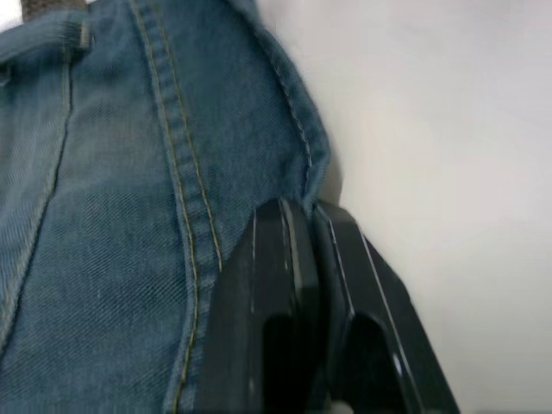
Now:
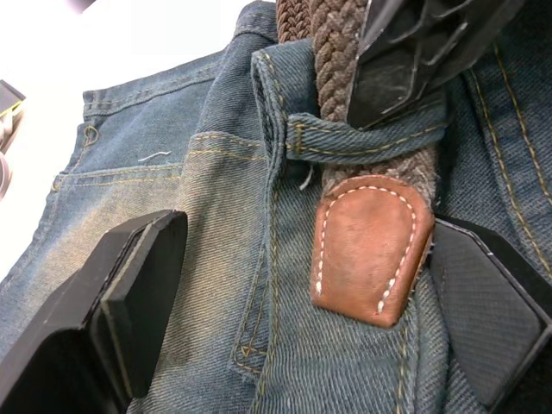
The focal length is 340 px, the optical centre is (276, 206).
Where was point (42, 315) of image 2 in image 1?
on the gripper
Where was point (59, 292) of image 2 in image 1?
on the gripper
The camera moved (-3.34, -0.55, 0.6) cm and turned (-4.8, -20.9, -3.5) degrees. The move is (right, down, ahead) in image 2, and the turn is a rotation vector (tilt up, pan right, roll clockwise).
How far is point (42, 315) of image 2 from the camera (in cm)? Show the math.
Same point in image 1: it moves with the camera, so can't triangulate
Depth by eye ≈ 5.5 cm
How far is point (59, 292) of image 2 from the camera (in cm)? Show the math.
Same point in image 1: it moves with the camera, so can't triangulate
Depth by eye ≈ 5.9 cm
